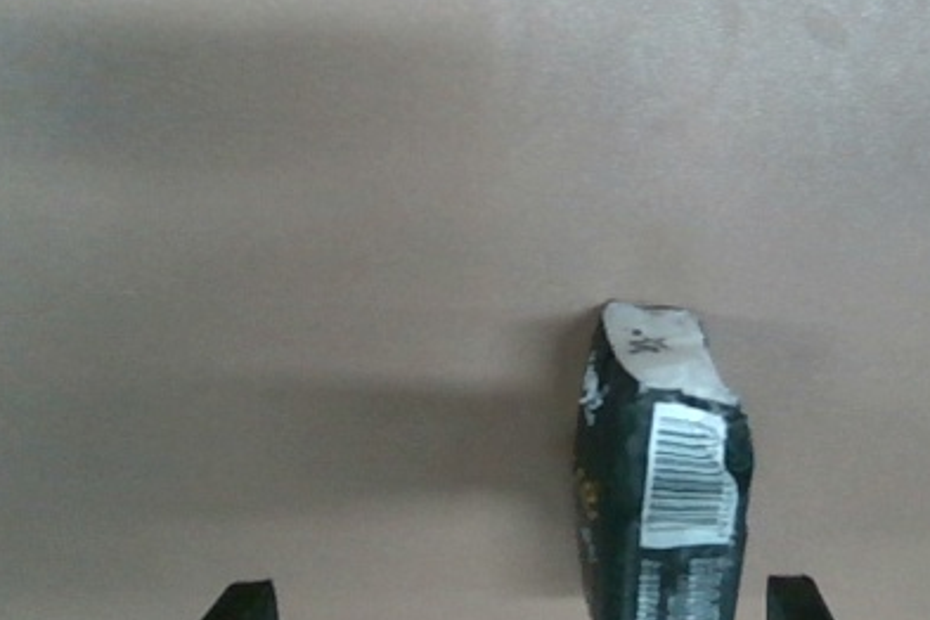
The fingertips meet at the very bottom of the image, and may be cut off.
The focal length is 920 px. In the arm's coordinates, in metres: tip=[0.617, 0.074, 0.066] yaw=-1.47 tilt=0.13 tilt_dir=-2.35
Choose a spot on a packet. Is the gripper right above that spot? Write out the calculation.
Packet: pixel (661, 526)
Spot straight below the gripper: (514, 452)
Gap right in the image ≈ 0.028 m
Gap up in the image ≈ 0.005 m (measured parallel to the ground, though from here the point appears below the landing spot)
Image right, in the arm's axes = (cos(yaw), sin(yaw)) = (cos(-1.47), sin(-1.47)) = (0.101, -0.995)
Image up, in the arm's axes = (-sin(yaw), cos(yaw)) = (0.995, 0.101)
Move = gap right × image right + gap up × image up = 0.028 × (0.101, -0.995) + 0.005 × (0.995, 0.101) = (0.008, -0.027) m
New position = tip + move = (0.617, 0.074) + (0.008, -0.027) = (0.625, 0.047) m
Distance to move = √(0.008² + (-0.027)²) = 0.028 m
Lined up (within 0.02 m)? 0.028 ≥ 0.02, so no
